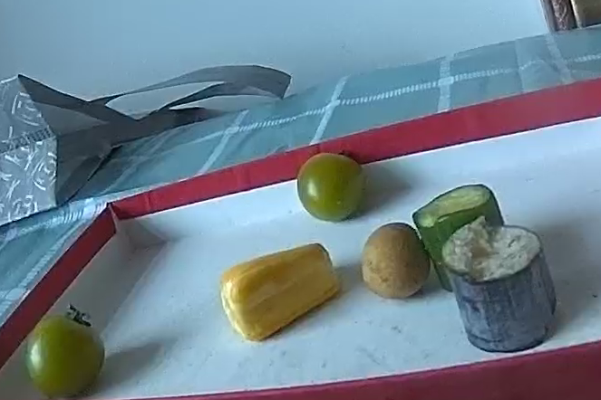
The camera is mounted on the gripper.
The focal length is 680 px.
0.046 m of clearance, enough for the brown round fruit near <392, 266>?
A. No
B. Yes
B

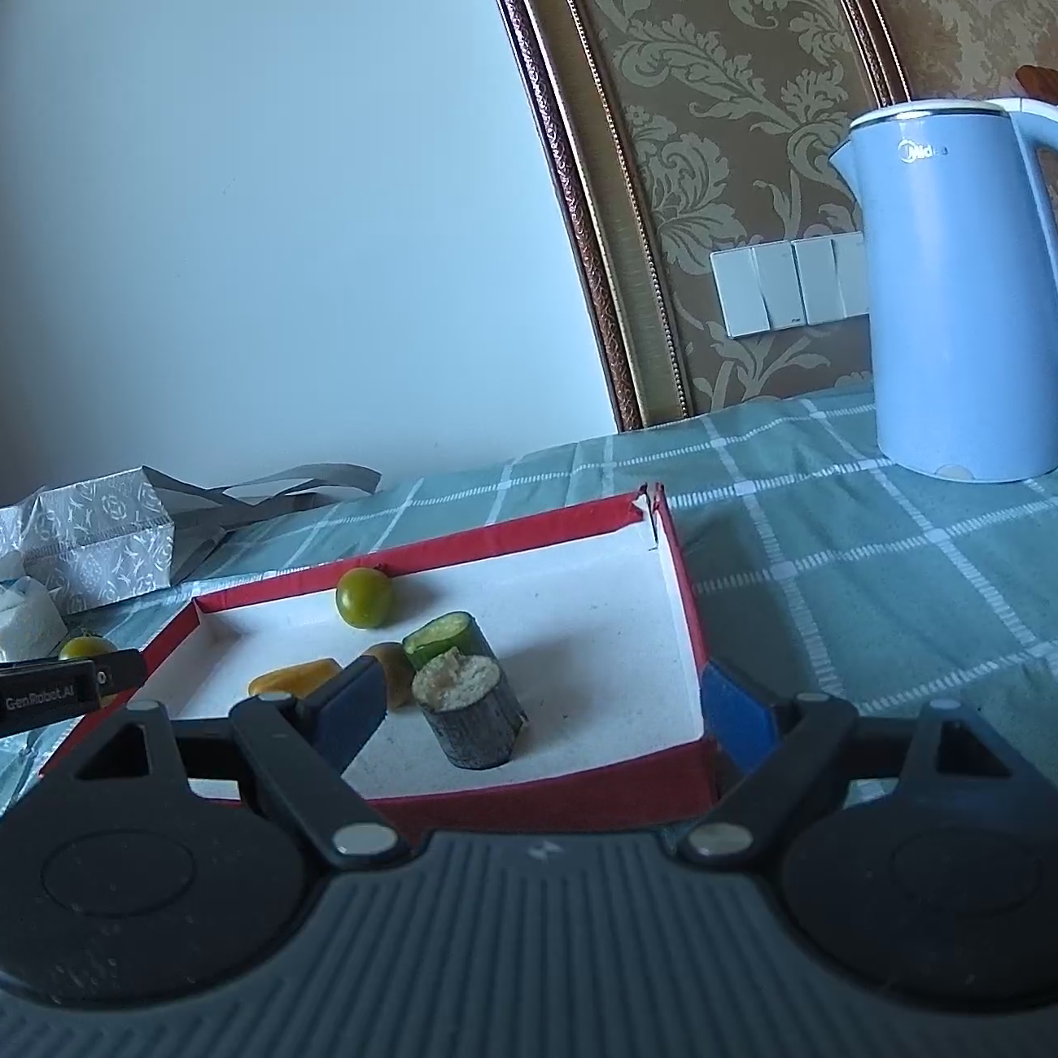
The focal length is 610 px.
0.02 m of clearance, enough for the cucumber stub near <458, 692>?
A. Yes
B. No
B

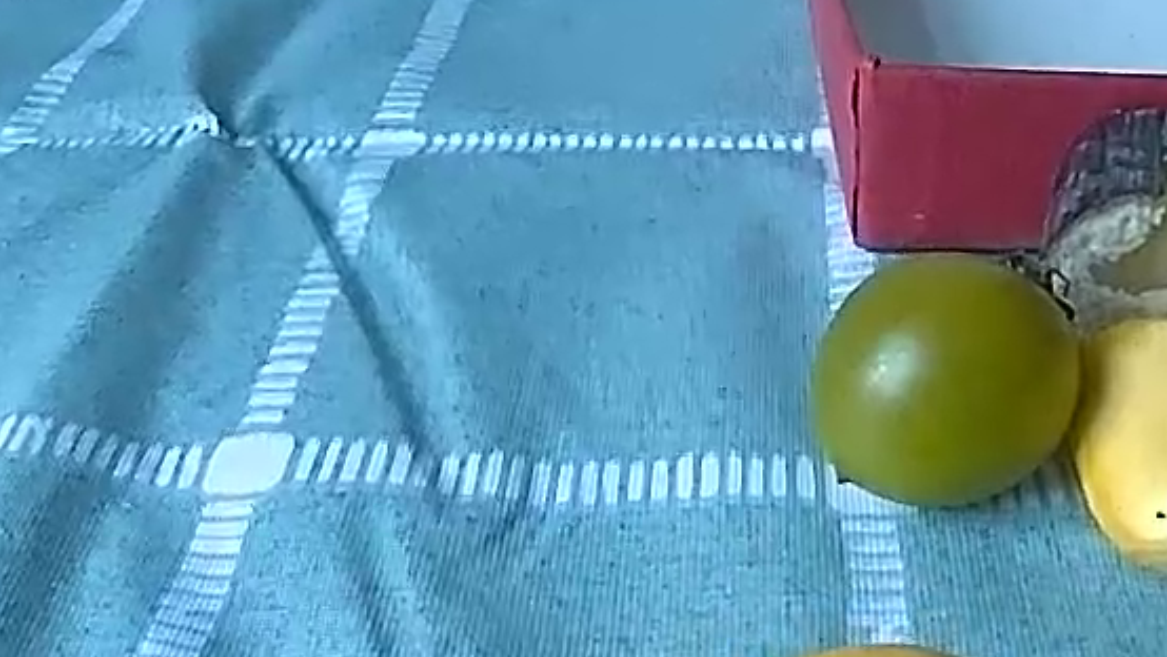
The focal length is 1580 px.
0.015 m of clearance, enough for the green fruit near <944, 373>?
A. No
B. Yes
A

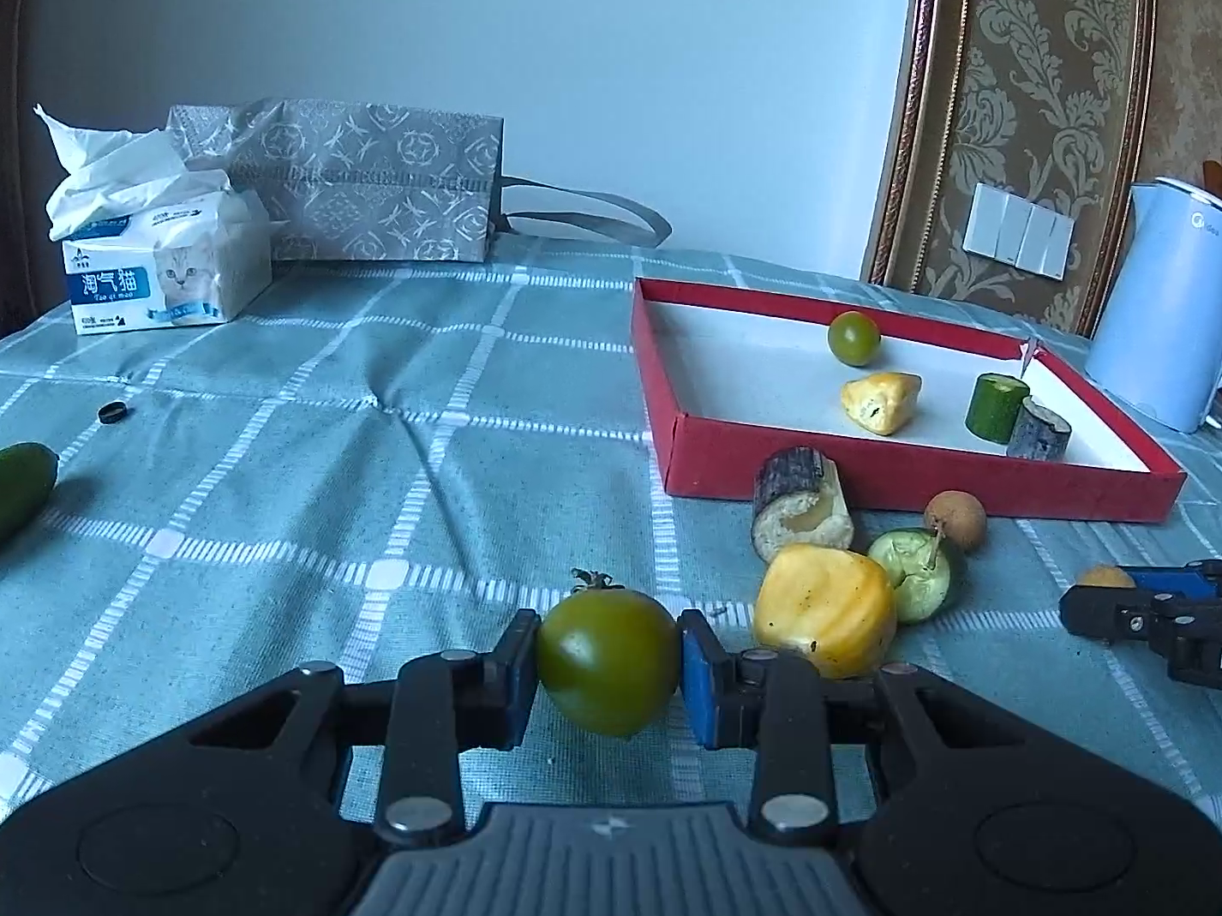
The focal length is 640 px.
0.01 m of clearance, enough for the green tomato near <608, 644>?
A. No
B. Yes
A

